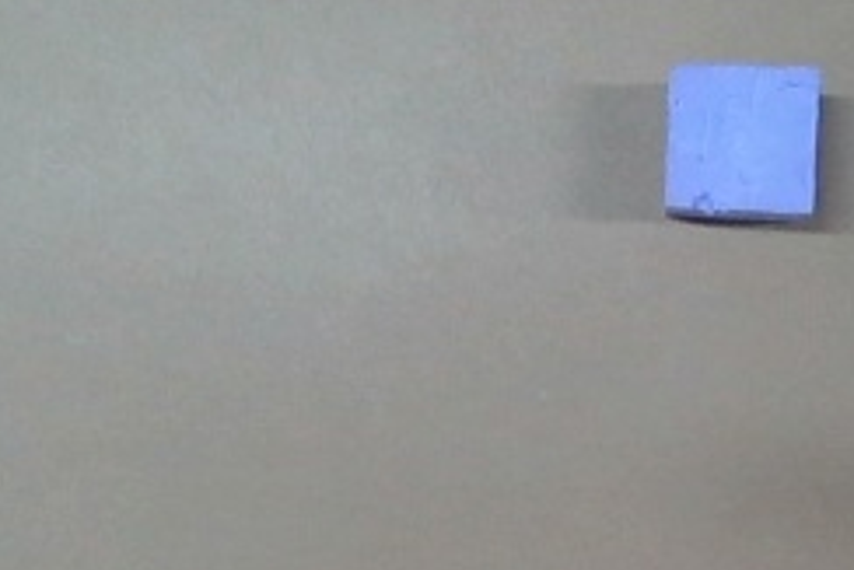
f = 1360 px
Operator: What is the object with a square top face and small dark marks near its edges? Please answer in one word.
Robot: Block
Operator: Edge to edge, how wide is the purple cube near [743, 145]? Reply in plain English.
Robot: Around 6.3 centimeters, I'd say.
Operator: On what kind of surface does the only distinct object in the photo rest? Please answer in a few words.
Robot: A plain greyish-brown surface
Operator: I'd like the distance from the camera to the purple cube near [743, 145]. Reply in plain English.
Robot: Depth: 55.3 centimeters.
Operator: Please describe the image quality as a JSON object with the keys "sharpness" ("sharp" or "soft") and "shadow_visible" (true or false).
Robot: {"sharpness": "soft", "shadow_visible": true}
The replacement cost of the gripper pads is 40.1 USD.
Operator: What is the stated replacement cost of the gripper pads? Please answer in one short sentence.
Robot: The replacement cost of the gripper pads is 40.1 USD.
